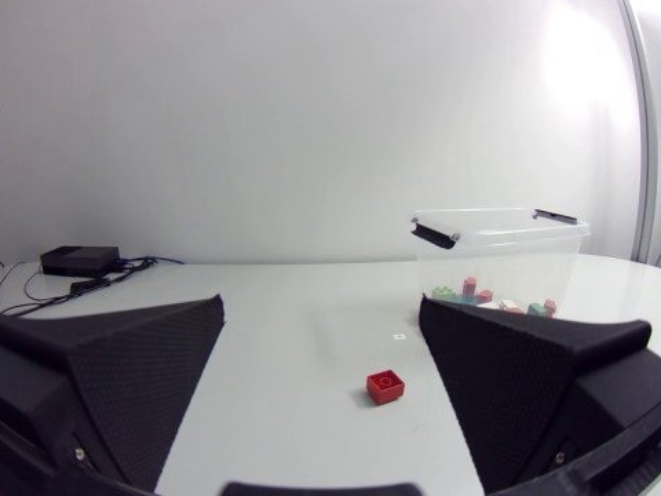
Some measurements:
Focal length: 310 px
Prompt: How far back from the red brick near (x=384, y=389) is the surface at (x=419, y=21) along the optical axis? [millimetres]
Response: 338

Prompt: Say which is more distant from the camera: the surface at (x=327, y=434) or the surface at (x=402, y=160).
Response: surface at (x=402, y=160)

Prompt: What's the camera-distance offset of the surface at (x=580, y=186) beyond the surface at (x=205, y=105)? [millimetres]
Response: 144

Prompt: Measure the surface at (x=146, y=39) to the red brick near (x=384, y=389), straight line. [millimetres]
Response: 977

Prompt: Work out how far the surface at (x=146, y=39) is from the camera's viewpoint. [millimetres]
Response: 614

